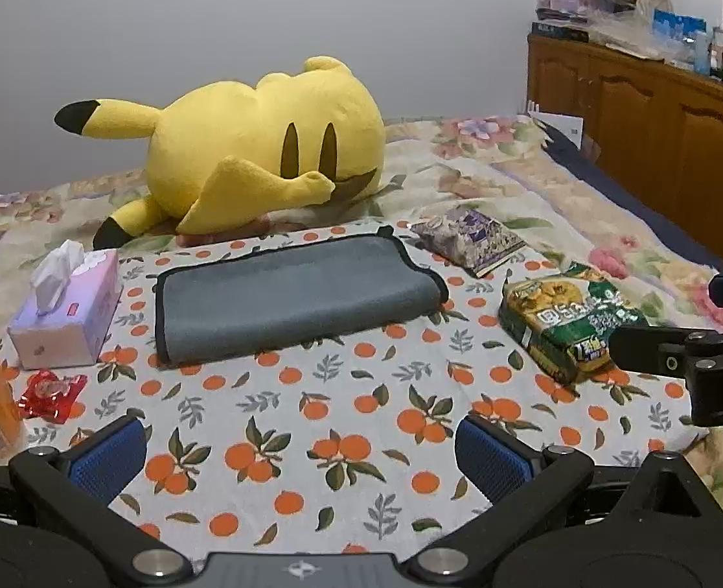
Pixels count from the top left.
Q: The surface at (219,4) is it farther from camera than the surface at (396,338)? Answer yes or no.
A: yes
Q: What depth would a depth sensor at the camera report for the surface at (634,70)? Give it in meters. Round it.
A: 1.3 meters
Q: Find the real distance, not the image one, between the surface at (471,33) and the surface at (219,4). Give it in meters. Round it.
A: 1.0 meters
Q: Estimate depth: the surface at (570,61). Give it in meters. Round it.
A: 1.6 meters
